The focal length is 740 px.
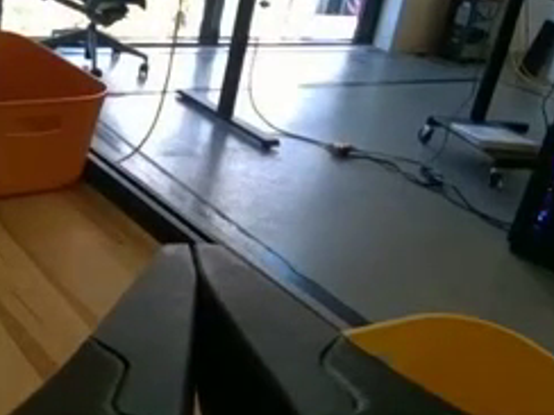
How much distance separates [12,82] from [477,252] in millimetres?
2406

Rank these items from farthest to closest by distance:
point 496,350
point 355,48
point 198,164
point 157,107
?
1. point 355,48
2. point 157,107
3. point 198,164
4. point 496,350

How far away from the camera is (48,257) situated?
458 mm

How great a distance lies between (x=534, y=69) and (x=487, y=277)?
3175 millimetres

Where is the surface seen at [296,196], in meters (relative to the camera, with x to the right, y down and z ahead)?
(0.060, -0.048, 2.955)

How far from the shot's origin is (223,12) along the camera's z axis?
14.422 ft

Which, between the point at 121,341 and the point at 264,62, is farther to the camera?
the point at 264,62

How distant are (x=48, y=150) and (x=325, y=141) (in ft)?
10.290

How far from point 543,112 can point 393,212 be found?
203.3 centimetres

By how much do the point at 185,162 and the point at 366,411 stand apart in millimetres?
2993

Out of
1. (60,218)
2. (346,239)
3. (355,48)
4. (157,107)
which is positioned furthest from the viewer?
(355,48)

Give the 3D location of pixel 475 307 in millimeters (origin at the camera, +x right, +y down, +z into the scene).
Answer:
(586, 299, 2448)

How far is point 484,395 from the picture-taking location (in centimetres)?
35.0

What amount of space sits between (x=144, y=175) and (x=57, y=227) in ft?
0.319

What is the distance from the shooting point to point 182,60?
13.985 feet

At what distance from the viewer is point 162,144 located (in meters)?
3.156

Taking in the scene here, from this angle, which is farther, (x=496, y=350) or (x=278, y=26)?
(x=278, y=26)

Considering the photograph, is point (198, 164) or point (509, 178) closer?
point (198, 164)

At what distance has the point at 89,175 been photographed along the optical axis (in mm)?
566

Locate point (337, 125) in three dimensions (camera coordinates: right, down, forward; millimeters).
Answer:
(289, -426, 3908)

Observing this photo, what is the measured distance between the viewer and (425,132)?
157.56 inches

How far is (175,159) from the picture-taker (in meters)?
3.028

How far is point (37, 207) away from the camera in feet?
1.686
